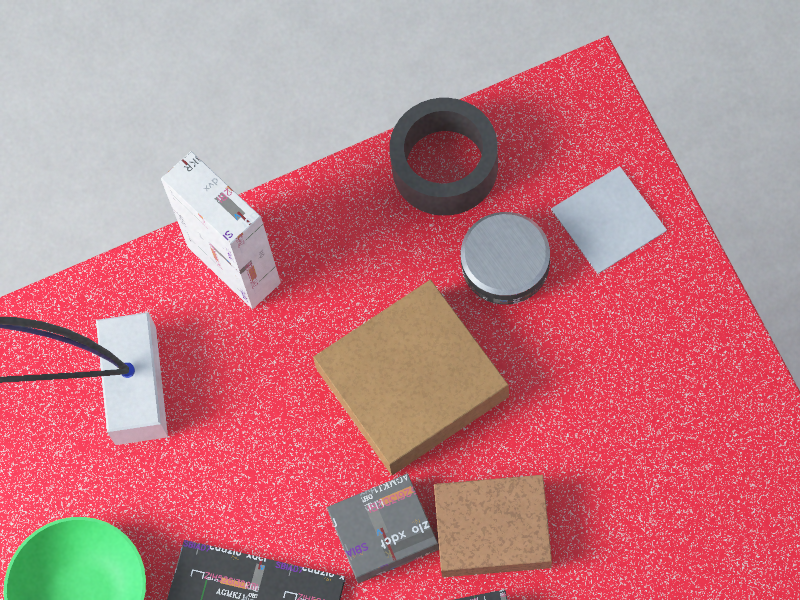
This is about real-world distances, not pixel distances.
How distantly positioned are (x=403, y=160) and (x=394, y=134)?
29mm

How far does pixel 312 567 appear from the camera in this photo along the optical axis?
203.8 cm

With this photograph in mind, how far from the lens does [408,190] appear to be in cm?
212.2

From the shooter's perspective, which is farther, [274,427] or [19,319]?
[274,427]

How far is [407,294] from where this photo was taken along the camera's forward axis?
2082mm

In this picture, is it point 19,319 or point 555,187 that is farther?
point 555,187

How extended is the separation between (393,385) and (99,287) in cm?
31.3

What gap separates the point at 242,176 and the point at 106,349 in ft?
3.660

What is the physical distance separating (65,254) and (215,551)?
44.60 inches

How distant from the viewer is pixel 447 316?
207.2cm

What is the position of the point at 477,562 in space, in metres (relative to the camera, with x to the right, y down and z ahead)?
(0.070, 0.238, 2.001)

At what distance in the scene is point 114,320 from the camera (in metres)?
2.079

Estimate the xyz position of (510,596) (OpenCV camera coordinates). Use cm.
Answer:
(10.1, 27.1, 201.9)

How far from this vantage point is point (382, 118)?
3134 millimetres

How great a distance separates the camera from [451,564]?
200.2 cm

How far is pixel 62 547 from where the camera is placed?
2.044 metres
